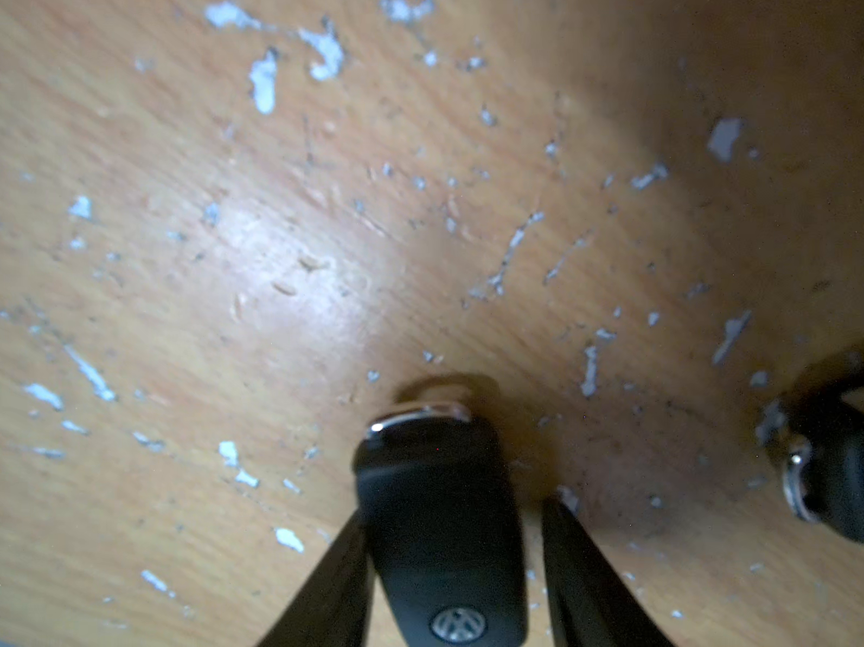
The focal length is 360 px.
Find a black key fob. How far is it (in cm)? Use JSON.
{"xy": [435, 492], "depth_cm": 7.3}
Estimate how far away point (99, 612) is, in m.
0.111
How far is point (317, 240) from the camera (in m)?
0.072
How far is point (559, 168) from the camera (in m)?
0.067
